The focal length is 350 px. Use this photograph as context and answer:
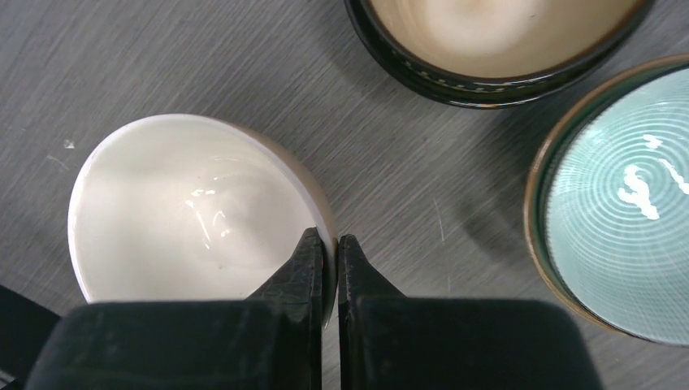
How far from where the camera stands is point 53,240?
0.851ft

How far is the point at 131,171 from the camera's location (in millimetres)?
150

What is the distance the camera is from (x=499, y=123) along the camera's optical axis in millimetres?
205

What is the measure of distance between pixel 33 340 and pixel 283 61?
23.6cm

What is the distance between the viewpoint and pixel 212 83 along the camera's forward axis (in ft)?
0.732

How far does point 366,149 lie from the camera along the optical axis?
218 mm

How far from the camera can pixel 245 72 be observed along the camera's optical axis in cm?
21.9

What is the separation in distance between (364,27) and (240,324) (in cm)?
13.7

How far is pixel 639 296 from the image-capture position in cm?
15.5

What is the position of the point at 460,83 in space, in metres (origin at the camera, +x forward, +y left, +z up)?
(0.133, -0.046, 0.044)

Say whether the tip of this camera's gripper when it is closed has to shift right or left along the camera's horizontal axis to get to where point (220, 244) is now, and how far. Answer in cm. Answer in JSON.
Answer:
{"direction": "left", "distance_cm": 5.8}

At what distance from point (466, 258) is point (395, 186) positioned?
6.5 centimetres

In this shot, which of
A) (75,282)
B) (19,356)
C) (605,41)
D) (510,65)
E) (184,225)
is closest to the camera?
(605,41)

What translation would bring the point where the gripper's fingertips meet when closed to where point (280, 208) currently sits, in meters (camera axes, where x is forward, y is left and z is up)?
(0.022, 0.026, 0.014)

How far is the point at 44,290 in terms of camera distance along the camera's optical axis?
268mm

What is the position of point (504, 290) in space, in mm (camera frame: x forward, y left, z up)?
(222, -104, -58)

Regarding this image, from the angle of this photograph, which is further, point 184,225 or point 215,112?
point 215,112

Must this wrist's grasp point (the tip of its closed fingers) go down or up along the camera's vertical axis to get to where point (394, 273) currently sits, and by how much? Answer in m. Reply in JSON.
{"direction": "down", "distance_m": 0.030}

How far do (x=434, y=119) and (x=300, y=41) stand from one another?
9.3 cm

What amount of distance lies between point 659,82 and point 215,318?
0.168 meters

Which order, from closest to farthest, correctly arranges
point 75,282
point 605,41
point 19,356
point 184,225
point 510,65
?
1. point 605,41
2. point 510,65
3. point 184,225
4. point 19,356
5. point 75,282

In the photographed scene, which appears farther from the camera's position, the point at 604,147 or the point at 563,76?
the point at 604,147

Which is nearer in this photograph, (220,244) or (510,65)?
(510,65)

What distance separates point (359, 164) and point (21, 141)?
0.796 ft

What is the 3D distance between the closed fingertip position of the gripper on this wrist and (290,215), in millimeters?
31

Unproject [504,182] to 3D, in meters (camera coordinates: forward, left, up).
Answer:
(0.211, -0.099, 0.010)

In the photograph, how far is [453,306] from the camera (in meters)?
0.034
